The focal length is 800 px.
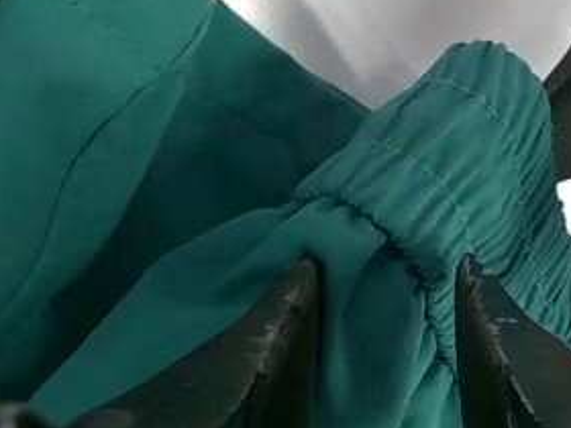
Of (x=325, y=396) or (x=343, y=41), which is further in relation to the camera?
(x=343, y=41)

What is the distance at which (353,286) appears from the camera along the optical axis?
0.490ft

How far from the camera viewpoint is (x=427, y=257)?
0.153m

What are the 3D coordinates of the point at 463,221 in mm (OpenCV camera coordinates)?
(36, 1, 156)

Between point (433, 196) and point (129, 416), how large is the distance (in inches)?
3.45

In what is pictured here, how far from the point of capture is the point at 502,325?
0.343 ft

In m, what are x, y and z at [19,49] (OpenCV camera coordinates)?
(-0.044, -0.027, 0.137)

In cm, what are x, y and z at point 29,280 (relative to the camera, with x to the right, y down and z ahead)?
(-4.4, 1.1, 14.4)

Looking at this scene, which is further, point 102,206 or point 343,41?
point 343,41

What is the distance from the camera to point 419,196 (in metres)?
0.152

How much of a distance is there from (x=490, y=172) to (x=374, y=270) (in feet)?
0.104

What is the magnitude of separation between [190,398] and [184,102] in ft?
0.315

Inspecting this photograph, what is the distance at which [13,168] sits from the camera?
13.7 centimetres

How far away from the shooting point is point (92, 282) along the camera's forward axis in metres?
0.160

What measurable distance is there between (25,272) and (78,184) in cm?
1.7

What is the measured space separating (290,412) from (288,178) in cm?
7.6

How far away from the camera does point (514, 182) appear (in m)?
0.164

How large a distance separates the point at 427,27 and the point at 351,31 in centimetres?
2.7

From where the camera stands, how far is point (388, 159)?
0.155m

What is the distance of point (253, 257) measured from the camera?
151mm
